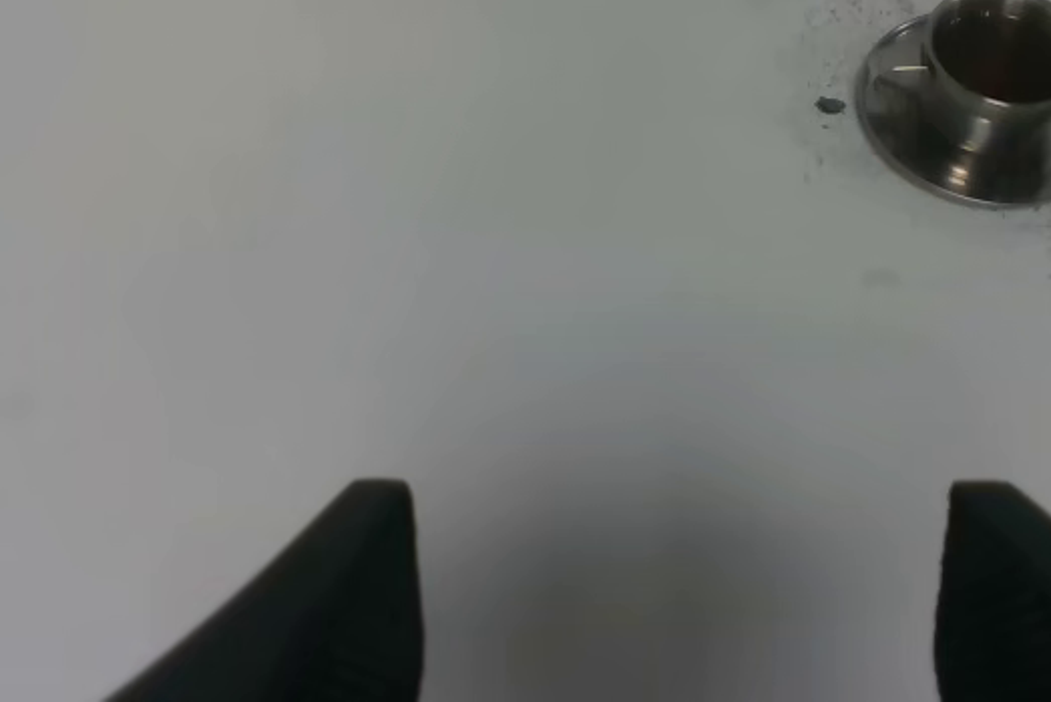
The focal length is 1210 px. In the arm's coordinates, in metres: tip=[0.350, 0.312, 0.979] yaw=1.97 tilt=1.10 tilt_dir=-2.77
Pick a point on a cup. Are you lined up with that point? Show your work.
Cup: pixel (1001, 53)
Going straight down, the gripper lands: below the image
Offset right in the image ≈ 0.137 m
Offset up in the image ≈ 0.278 m
Image right, in the arm's axes = (cos(yaw), sin(yaw)) = (cos(1.97), sin(1.97)) = (-0.389, 0.921)
Image up, in the arm's axes = (-sin(yaw), cos(yaw)) = (-0.921, -0.389)
Move = offset right · image right + offset up · image up = 0.137 · (-0.389, 0.921) + 0.278 · (-0.921, -0.389) = (-0.309, 0.018) m
New position = tip + move = (0.350, 0.312) + (-0.309, 0.018) = (0.041, 0.330) m
Distance to move = √((-0.309)² + 0.018²) = 0.310 m
Lined up (within 0.02 m)? 0.310 ≥ 0.02, so no
